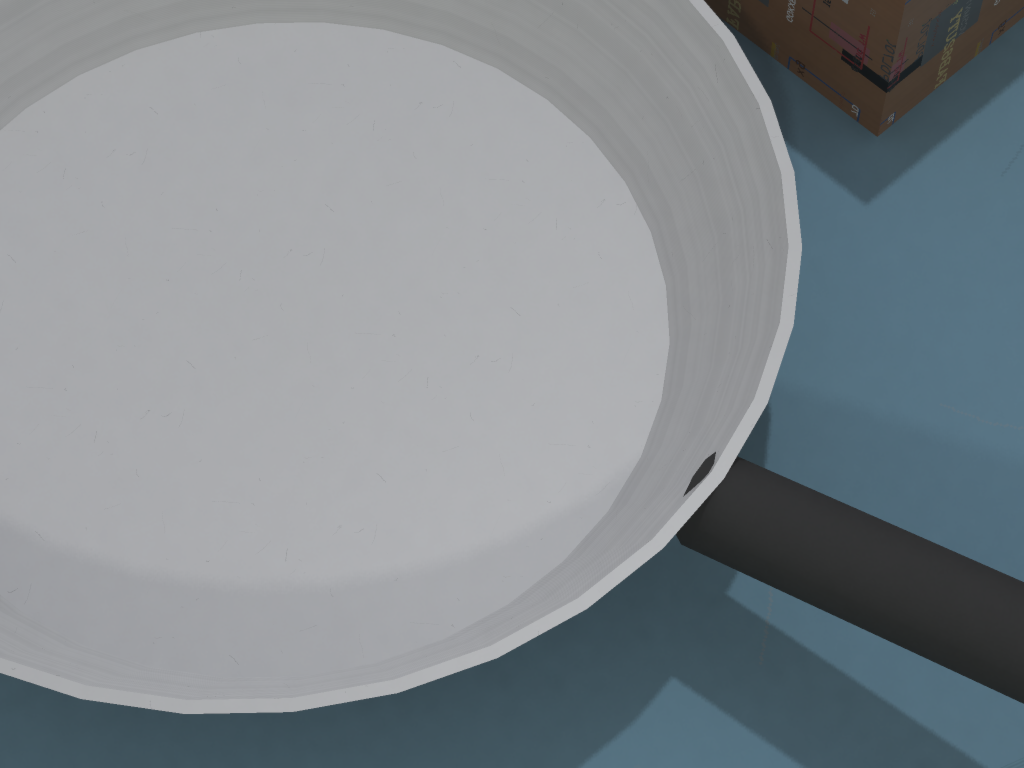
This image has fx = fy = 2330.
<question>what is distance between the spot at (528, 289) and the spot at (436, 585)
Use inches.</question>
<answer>3.2</answer>
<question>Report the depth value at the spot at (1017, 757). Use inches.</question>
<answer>19.6</answer>
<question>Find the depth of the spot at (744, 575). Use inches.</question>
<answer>20.6</answer>
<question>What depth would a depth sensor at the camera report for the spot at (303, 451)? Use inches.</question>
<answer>21.1</answer>
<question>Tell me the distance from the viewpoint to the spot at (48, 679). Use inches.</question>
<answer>18.1</answer>
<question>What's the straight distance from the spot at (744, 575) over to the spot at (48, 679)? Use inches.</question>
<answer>6.2</answer>
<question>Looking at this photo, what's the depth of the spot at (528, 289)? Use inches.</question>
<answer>22.0</answer>
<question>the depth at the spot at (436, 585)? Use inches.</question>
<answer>20.3</answer>
